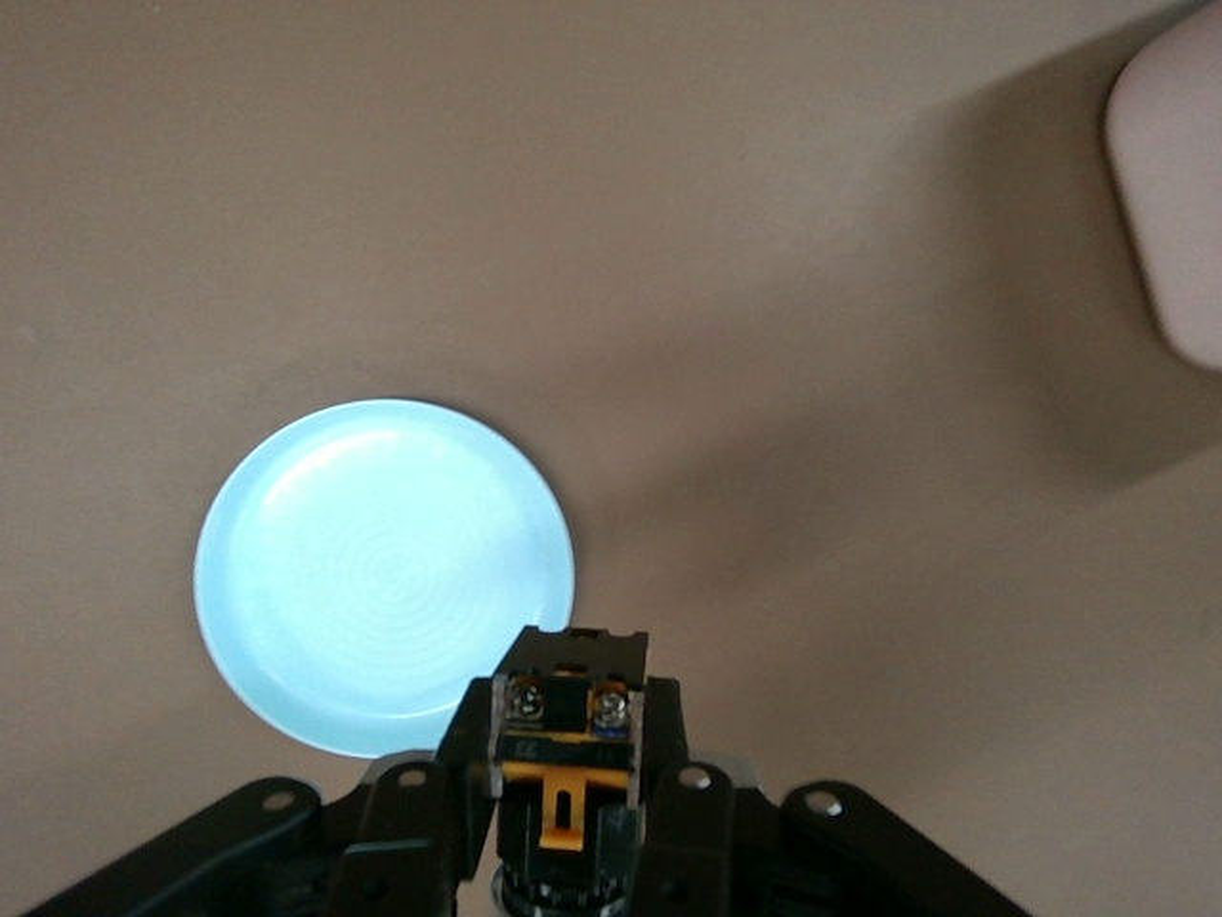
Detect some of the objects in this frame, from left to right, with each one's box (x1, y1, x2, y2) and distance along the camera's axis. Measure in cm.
light blue plate: [195, 399, 575, 757], 38.0 cm
pale pink plastic object: [1106, 0, 1222, 369], 37.7 cm

